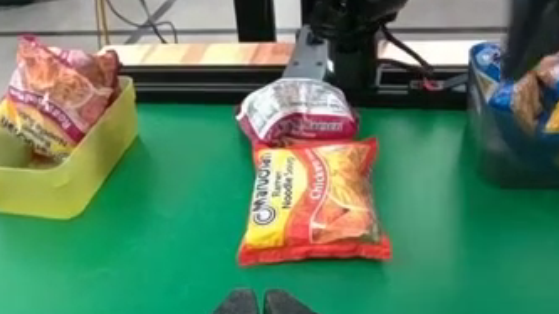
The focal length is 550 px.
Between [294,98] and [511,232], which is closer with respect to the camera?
[511,232]

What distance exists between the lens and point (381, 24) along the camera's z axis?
613 mm

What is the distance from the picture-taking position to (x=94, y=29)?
328.0 cm

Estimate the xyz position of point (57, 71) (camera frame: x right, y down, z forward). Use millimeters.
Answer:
(-223, -86, 534)

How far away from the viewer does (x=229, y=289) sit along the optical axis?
1.420 feet

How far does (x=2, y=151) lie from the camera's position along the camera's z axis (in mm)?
552

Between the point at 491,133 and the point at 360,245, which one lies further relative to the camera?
the point at 491,133

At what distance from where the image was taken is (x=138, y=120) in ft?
2.193

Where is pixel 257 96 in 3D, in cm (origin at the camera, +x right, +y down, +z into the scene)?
(-2.5, -6.3, 59.0)

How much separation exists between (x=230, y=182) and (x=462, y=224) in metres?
0.218

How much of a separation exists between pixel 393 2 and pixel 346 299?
319mm

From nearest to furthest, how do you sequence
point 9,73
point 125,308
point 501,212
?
point 125,308 < point 501,212 < point 9,73

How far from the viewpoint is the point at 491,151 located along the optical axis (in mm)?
504

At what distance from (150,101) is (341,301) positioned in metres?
0.401

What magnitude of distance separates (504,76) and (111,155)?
375 mm

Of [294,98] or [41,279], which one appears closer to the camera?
[41,279]

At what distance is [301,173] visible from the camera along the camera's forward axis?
498 millimetres

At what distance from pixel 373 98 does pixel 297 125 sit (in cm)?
12.9

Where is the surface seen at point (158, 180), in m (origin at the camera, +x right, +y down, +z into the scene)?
(-0.127, 0.025, 0.562)

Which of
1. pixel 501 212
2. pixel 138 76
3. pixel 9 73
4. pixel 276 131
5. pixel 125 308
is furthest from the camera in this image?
pixel 9 73

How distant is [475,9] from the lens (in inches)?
118.81

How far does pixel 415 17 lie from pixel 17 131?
2.715 m

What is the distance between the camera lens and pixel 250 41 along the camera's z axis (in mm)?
1113
